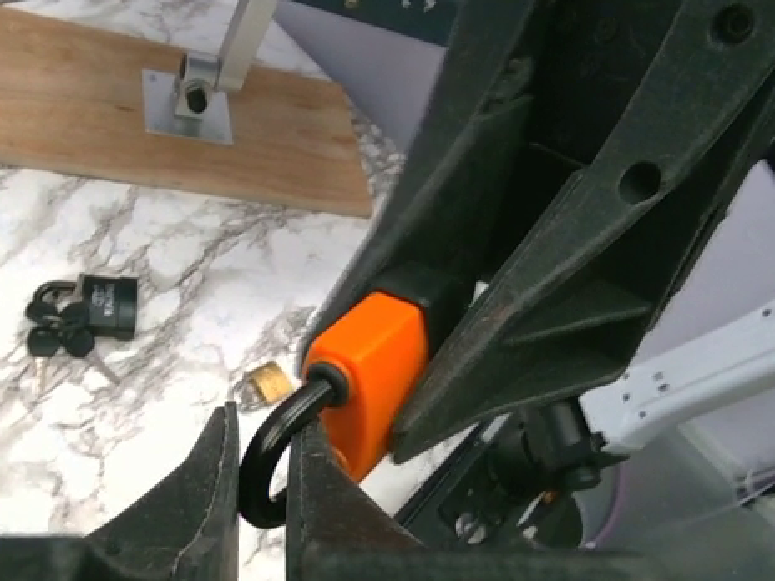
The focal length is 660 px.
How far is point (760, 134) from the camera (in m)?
0.15
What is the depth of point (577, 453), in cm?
54.9
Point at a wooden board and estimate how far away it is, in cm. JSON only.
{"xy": [59, 85], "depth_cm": 69.3}
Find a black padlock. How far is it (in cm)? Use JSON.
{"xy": [112, 299], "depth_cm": 57.7}
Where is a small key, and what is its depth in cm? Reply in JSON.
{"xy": [45, 341], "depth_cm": 55.5}
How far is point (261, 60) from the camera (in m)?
0.86
